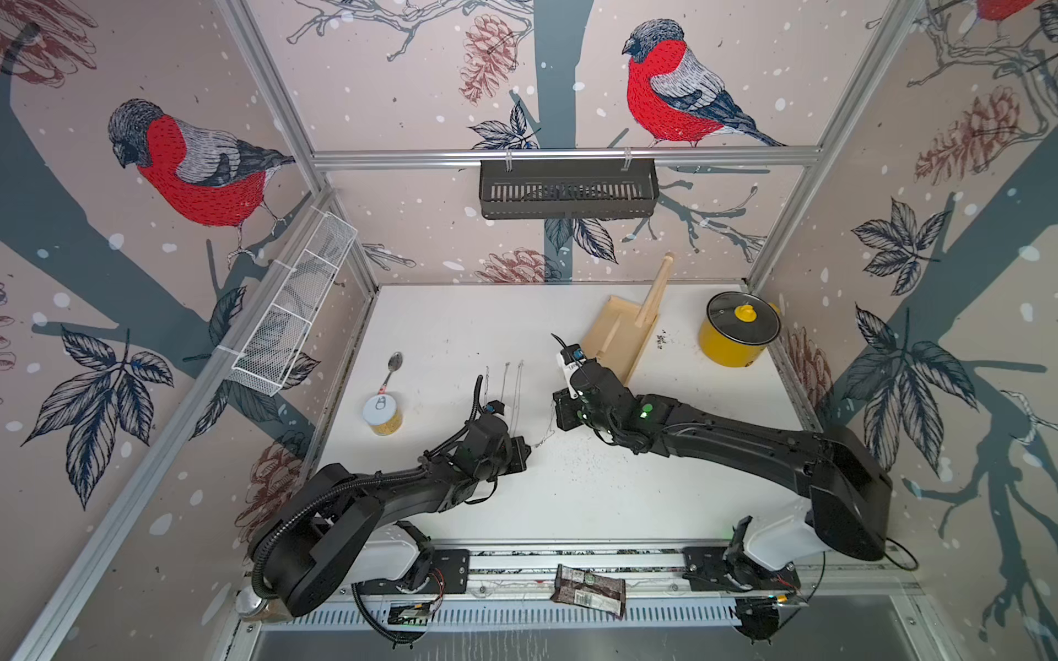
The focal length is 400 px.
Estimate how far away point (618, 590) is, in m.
0.720
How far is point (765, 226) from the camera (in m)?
1.121
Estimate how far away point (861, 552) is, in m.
0.437
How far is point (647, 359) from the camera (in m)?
1.057
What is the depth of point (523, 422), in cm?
95.6
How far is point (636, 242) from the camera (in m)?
1.170
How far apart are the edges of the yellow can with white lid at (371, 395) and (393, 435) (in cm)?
10.3
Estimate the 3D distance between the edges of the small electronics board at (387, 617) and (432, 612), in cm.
8.5
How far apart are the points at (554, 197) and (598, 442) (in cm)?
63.2
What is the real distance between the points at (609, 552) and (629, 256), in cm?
78.5
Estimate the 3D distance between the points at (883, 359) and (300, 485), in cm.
124.1
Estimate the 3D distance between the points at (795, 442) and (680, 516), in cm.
44.6
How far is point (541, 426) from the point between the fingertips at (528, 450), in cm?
7.0
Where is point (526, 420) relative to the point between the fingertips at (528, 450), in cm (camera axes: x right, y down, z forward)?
-0.7, -5.0, 6.6
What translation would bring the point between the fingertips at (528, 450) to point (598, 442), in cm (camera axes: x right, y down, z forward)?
15.8, -1.3, 2.2
